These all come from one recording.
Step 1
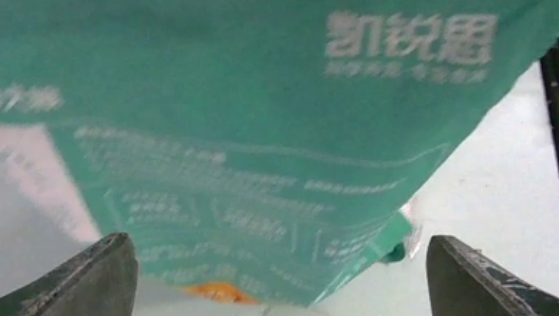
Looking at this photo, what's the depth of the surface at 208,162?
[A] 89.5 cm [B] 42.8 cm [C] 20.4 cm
[C]

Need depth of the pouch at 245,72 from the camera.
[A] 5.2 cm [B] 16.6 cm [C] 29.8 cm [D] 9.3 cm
[B]

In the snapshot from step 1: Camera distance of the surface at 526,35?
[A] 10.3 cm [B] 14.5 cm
[B]

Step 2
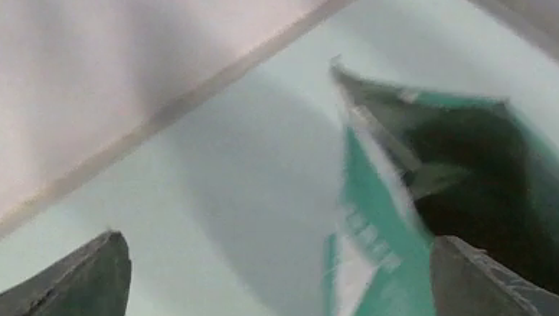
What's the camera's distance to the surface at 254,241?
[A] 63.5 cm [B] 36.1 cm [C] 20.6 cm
[A]

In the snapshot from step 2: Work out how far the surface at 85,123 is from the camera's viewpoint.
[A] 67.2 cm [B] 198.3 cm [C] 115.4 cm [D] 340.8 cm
[A]

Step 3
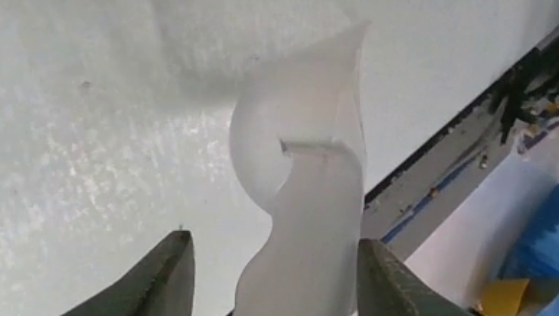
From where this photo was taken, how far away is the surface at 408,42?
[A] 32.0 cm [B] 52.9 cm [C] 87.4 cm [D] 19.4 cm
[A]

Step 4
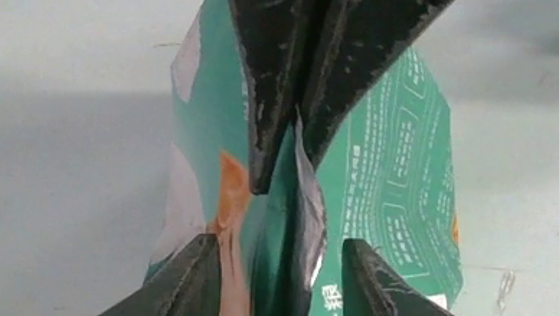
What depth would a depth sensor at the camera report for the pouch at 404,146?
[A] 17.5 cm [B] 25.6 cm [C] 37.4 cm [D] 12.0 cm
[B]

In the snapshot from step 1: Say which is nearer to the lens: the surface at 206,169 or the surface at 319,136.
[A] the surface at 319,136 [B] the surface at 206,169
[A]

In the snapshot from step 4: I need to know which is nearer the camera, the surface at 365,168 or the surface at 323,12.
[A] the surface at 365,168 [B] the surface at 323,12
[B]

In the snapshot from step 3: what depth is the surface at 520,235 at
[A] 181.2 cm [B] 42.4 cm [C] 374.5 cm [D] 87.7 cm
[D]

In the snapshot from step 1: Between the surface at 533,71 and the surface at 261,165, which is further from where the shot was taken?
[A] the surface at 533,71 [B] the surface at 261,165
[A]

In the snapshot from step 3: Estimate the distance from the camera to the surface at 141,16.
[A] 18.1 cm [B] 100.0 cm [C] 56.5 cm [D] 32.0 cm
[A]

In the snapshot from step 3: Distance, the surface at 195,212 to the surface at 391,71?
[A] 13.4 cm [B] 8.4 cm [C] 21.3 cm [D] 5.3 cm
[A]

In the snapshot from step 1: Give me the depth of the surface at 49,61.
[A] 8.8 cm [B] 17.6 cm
[B]

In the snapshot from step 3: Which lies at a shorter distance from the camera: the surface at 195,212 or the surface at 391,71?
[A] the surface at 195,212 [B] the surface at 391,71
[A]

